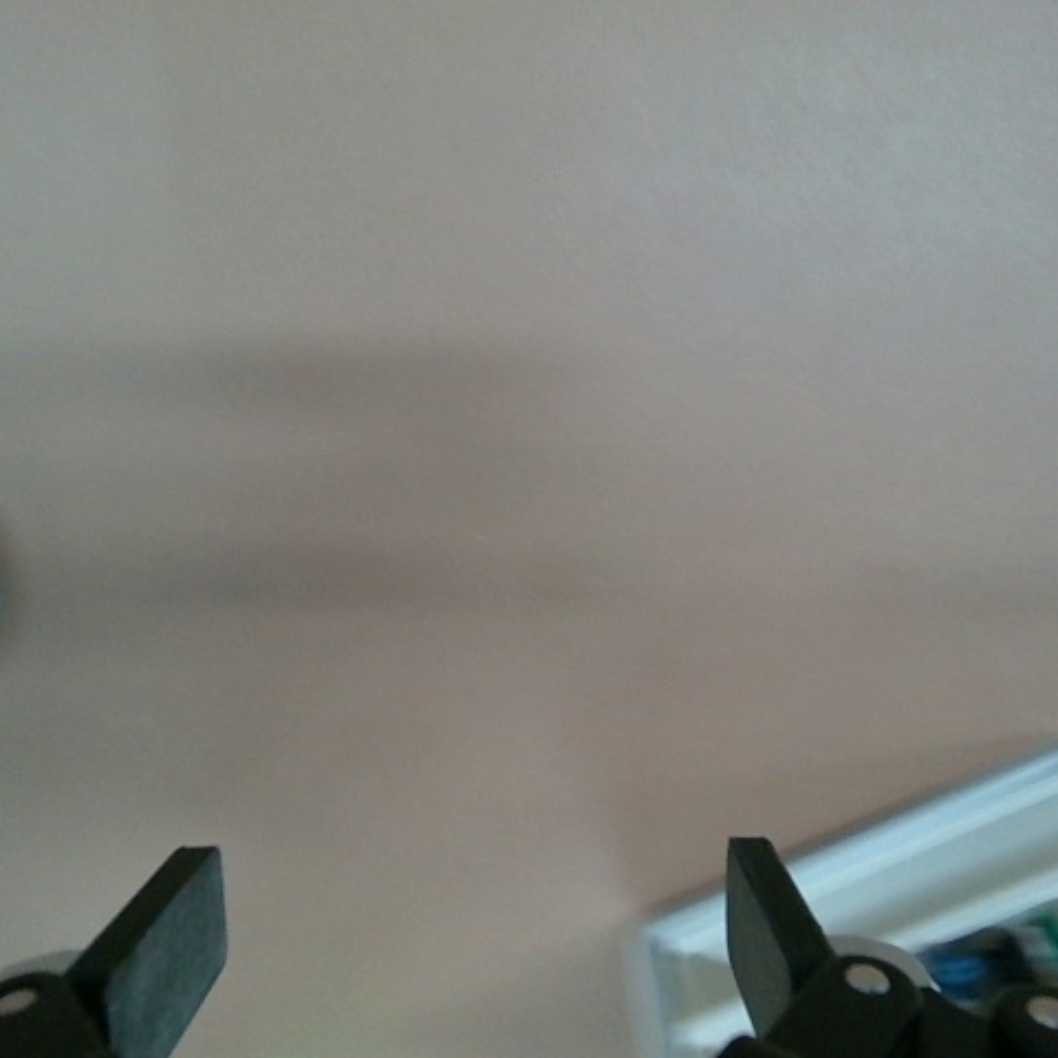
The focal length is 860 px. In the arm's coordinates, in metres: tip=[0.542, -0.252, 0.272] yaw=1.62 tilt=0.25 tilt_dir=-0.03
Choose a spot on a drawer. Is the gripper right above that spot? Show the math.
Drawer: at (878, 871)
Spot straight below the gripper: (521, 479)
Offset right in the image ≈ 0.192 m
Offset up in the image ≈ -0.221 m
Image right, in the arm's axes = (cos(yaw), sin(yaw)) = (cos(1.62), sin(1.62)) = (-0.049, 0.999)
Image up, in the arm's axes = (-sin(yaw), cos(yaw)) = (-0.999, -0.049)
Move = offset right * image right + offset up * image up = 0.192 * (-0.049, 0.999) + (-0.221) * (-0.999, -0.049) = (0.211, 0.203) m
New position = tip + move = (0.542, -0.252) + (0.211, 0.203) = (0.753, -0.049) m
Distance to move = sqrt(0.211^2 + 0.203^2) = 0.293 m
Lined up (within 0.02 m)? 0.293 >= 0.02, so no
